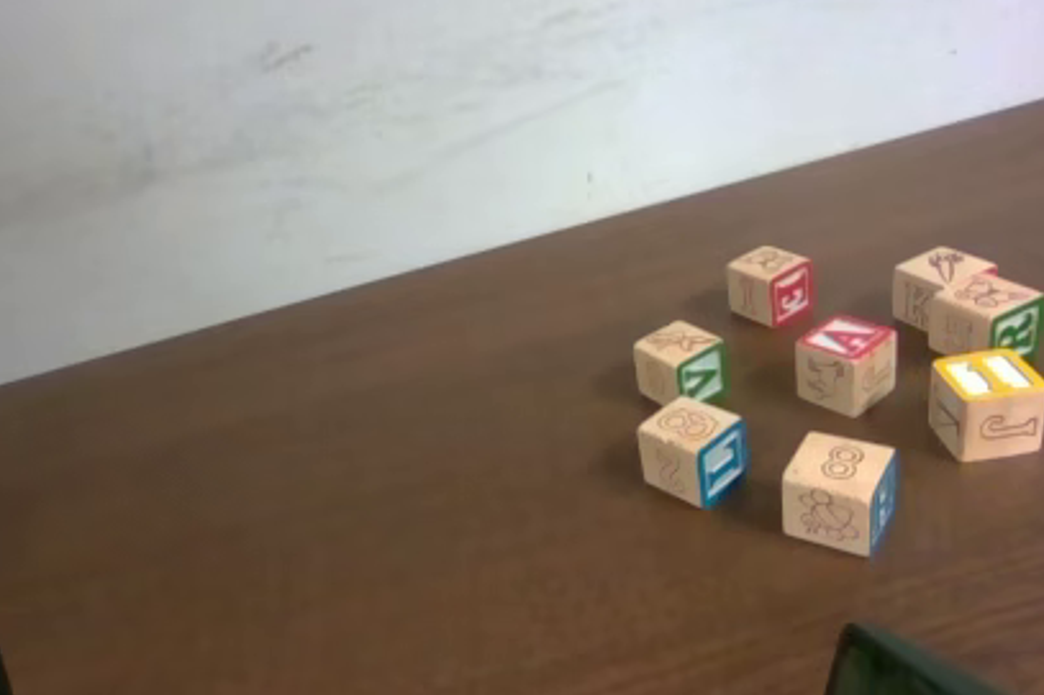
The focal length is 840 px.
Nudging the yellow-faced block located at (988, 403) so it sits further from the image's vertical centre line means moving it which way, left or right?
right

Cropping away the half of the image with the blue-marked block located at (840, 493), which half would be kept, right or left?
left

